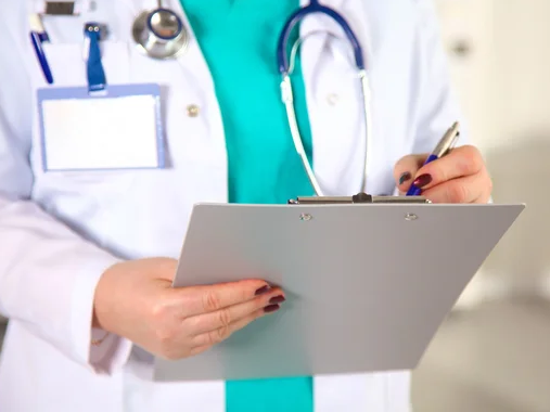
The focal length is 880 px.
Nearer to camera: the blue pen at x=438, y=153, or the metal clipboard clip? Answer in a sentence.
Measured from the camera, the closer of the blue pen at x=438, y=153 and the metal clipboard clip is the metal clipboard clip.
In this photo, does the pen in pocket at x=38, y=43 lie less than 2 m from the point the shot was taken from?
Yes.
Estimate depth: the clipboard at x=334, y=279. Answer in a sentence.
Judging by eye, the clipboard at x=334, y=279 is 0.630 m from the camera.
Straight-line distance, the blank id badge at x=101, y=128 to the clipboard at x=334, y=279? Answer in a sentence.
distance from the blank id badge at x=101, y=128 to the clipboard at x=334, y=279 is roughly 0.248 m
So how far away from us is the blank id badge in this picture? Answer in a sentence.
Measured from the camera, the blank id badge is 0.740 m away.
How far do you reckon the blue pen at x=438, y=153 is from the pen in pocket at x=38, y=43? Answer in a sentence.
Measured point to point, the blue pen at x=438, y=153 and the pen in pocket at x=38, y=43 are 0.343 m apart.
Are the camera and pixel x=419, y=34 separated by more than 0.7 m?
Yes.
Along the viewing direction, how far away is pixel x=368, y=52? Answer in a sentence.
From the lens, pixel x=368, y=52 is about 0.800 m away.
